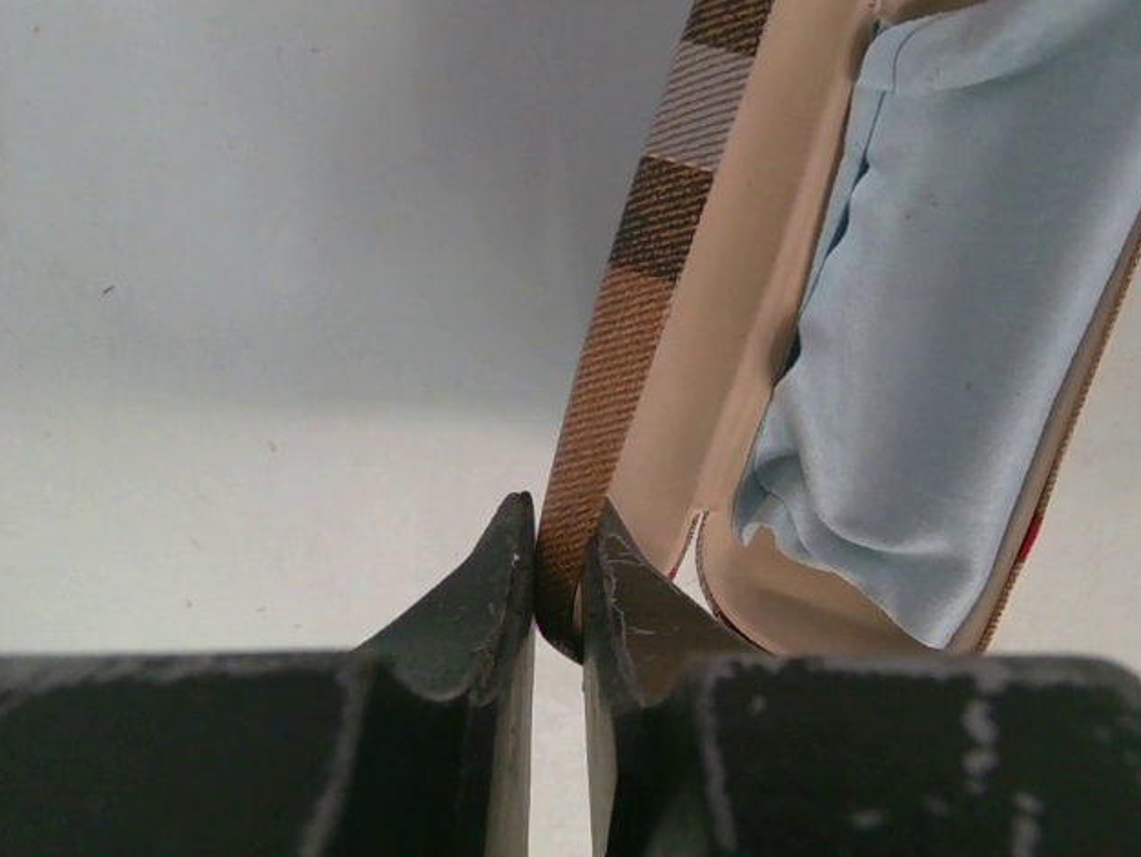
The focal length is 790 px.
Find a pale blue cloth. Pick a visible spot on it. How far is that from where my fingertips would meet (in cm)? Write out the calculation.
Where the fingertips would meet: at (560, 516), depth ≈ 14.9 cm
Pale blue cloth: at (1023, 95), depth ≈ 14.6 cm
Ahead = object depth - fingertip depth = 14.6 - 14.9 = -0.3 cm
Right of the fingertips ≈ 8.7 cm
Down from the fingertips ≈ -7.9 cm
Straight-line distance = √(ahead² + right² + down²) = √((-0.3)² + 8.7² + (-7.9)²) = 11.8 cm
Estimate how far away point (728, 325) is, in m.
0.159
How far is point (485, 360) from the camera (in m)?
0.198
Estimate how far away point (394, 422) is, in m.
0.201
